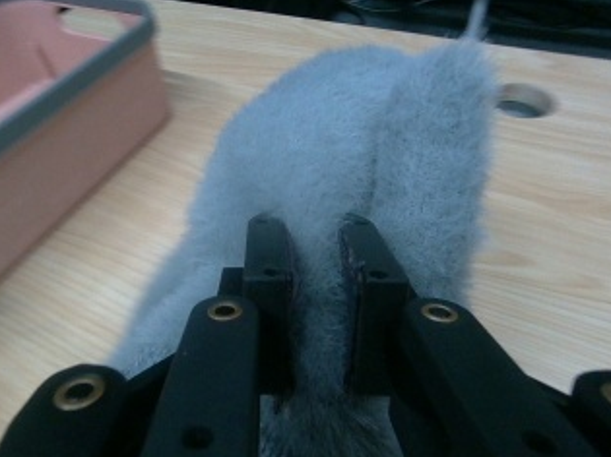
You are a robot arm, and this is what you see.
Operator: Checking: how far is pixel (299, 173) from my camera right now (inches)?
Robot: 4.7 in.
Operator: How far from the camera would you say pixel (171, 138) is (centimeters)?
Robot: 34.3 cm.
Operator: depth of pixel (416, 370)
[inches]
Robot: 2.5 in.
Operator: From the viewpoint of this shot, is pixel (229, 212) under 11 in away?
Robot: Yes.
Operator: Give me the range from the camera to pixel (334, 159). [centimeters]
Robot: 11.7 cm.
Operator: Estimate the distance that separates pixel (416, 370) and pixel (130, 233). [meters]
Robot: 0.255 m.
